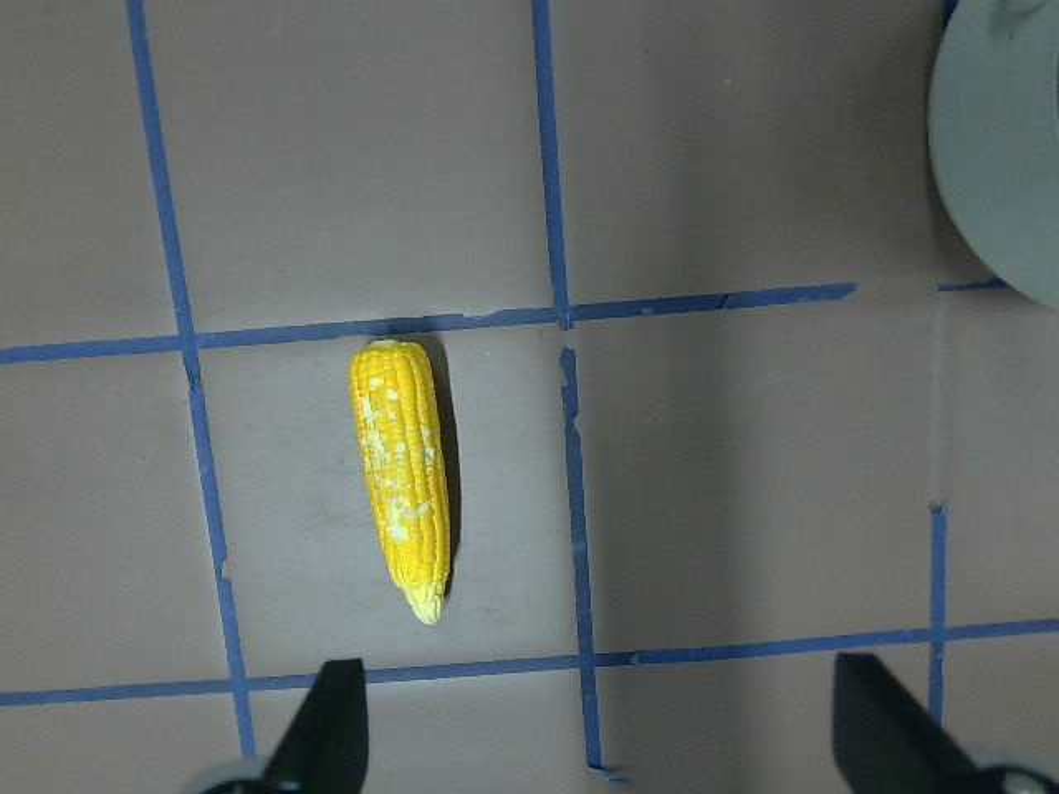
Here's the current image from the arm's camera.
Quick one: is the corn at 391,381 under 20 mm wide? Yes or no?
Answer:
No.
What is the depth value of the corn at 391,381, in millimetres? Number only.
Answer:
441
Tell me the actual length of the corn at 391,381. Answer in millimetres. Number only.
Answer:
177
